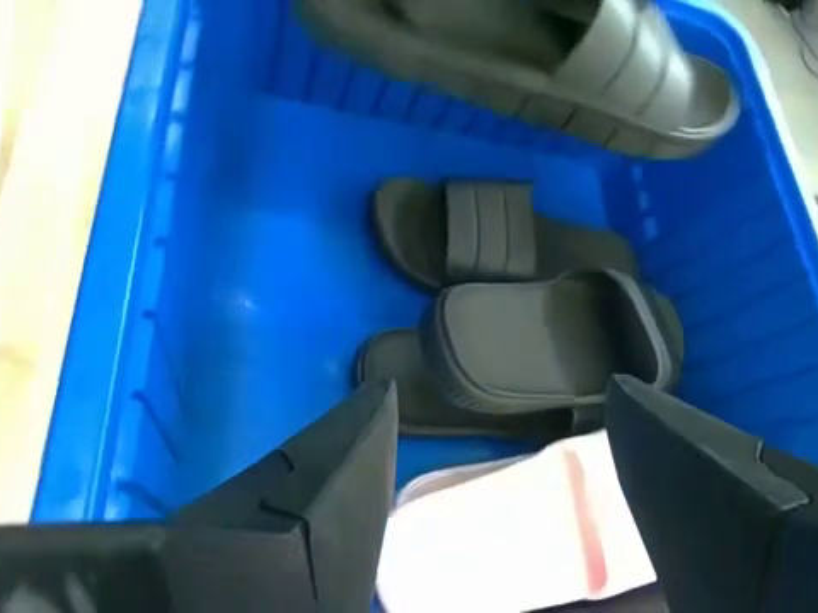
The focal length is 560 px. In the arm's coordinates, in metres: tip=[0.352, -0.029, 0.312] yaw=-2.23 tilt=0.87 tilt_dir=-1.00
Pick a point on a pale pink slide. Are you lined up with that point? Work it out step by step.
Pale pink slide: pixel (506, 521)
Spot straight below the gripper: (306, 516)
Gap right in the image: about 0.115 m
Gap up in the image: about -0.005 m
Image right, in the arm's axes = (cos(yaw), sin(yaw)) = (cos(-2.23), sin(-2.23)) = (-0.612, -0.790)
Image up, in the arm's axes = (-sin(yaw), cos(yaw)) = (0.790, -0.612)
Move = gap right * image right + gap up * image up = 0.115 * (-0.612, -0.790) + (-0.005) * (0.790, -0.612) = (-0.074, -0.088) m
Goal = tip + move = (0.352, -0.029) + (-0.074, -0.088) = (0.278, -0.117) m
Length of the move = sqrt((-0.074)^2 + (-0.088)^2) = 0.115 m
Lined up (within 0.02 m)? 0.115 >= 0.02, so no
